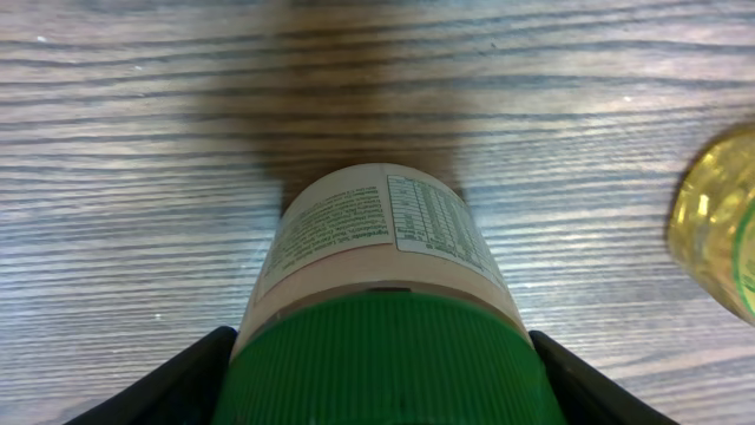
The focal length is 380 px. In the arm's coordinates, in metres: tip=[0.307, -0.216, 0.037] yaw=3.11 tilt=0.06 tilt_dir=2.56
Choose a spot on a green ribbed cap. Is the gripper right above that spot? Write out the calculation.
Green ribbed cap: pixel (379, 358)
Where the gripper would land: (369, 248)
Offset right in the image ≈ -0.001 m
Offset up in the image ≈ 0.026 m (measured in the arm's xy plane; from this camera angle, the point appears below the landing spot)
Image right, in the arm's axes = (cos(yaw), sin(yaw)) = (cos(3.11), sin(3.11)) = (-1.000, 0.032)
Image up, in the arm's axes = (-sin(yaw), cos(yaw)) = (-0.032, -1.000)
Move = offset right × image right + offset up × image up = -0.001 × (-1.000, 0.032) + 0.026 × (-0.032, -1.000) = (0.000, -0.026) m
Goal = tip + move = (0.307, -0.216) + (0.000, -0.026) = (0.307, -0.242) m
Distance to move = √(0.000² + (-0.026)²) = 0.026 m
Lined up (within 0.02 m)? 0.026 ≥ 0.02, so no
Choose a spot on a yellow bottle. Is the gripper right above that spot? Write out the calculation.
Yellow bottle: pixel (711, 226)
Where the gripper would land: (369, 248)
Offset right in the image ≈ 0.107 m
Offset up in the image ≈ 0.016 m
Image right, in the arm's axes = (cos(yaw), sin(yaw)) = (cos(3.11), sin(3.11)) = (-1.000, 0.032)
Image up, in the arm's axes = (-sin(yaw), cos(yaw)) = (-0.032, -1.000)
Move = offset right × image right + offset up × image up = 0.107 × (-1.000, 0.032) + 0.016 × (-0.032, -1.000) = (-0.108, -0.013) m
Goal = tip + move = (0.307, -0.216) + (-0.108, -0.013) = (0.199, -0.229) m
Distance to move = √((-0.108)² + (-0.013)²) = 0.109 m
Lined up (within 0.02 m)? 0.109 ≥ 0.02, so no
